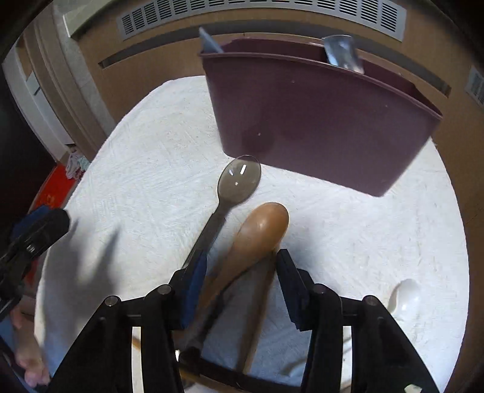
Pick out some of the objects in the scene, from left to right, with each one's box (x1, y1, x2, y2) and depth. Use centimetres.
1. transparent gray plastic spoon: [182, 155, 261, 268]; 15.4 cm
2. gray utensil handle: [182, 204, 229, 268]; 14.4 cm
3. brown wooden spoon: [198, 202, 289, 310]; 12.6 cm
4. purple plastic bin: [200, 38, 442, 196]; 11.2 cm

